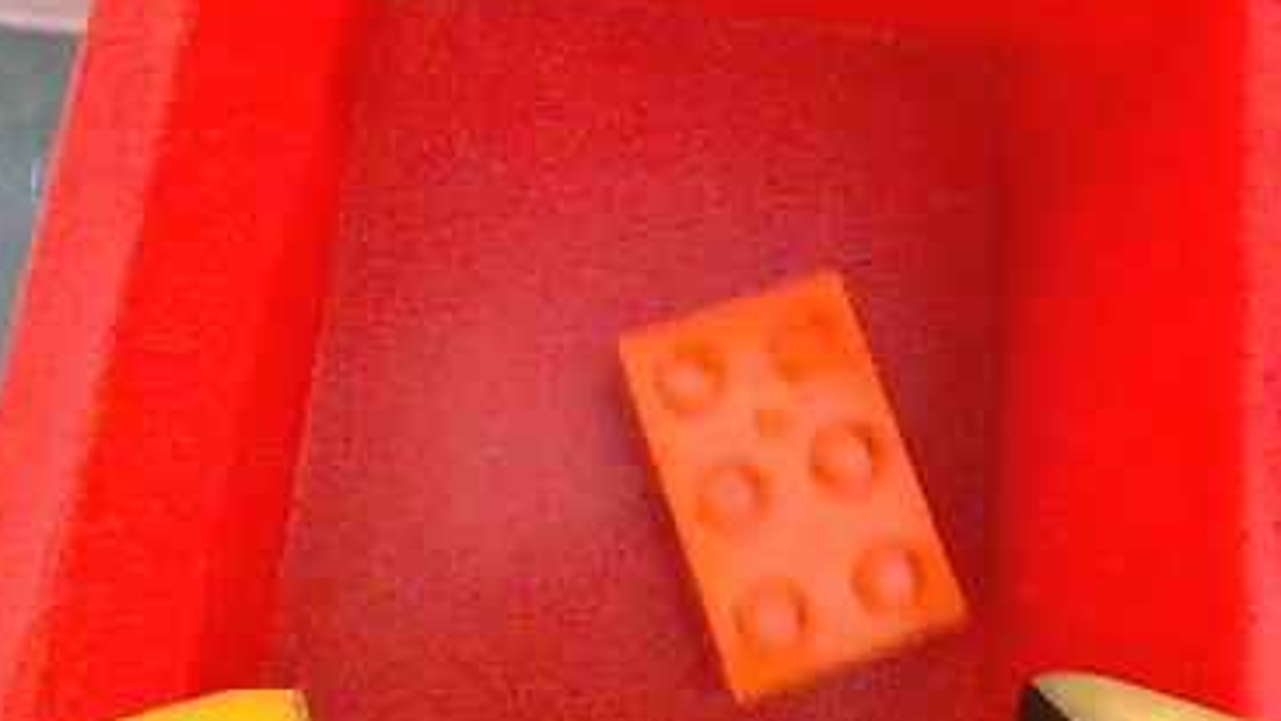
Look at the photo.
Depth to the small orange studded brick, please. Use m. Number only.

0.176

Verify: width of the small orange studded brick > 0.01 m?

yes

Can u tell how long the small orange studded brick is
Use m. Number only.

0.048

